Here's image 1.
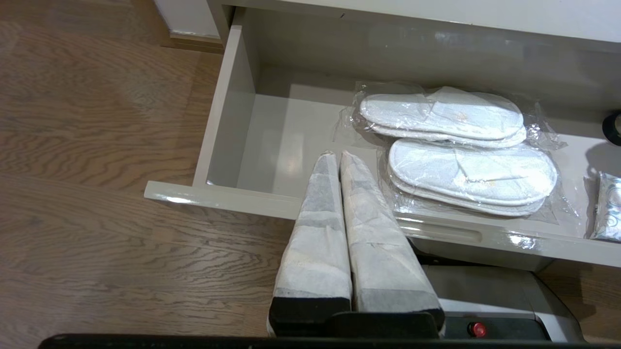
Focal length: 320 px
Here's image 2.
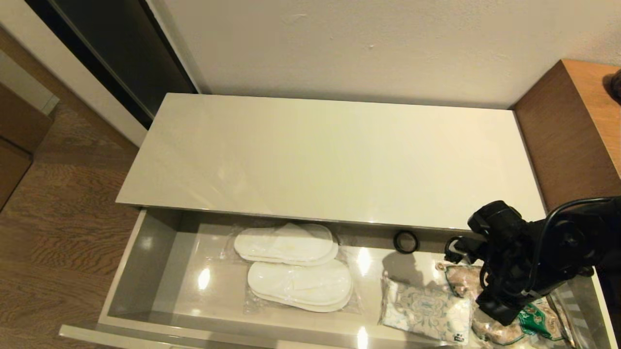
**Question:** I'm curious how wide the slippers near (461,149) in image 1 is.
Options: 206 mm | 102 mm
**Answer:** 102 mm

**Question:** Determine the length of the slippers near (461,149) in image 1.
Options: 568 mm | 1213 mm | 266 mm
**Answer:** 266 mm

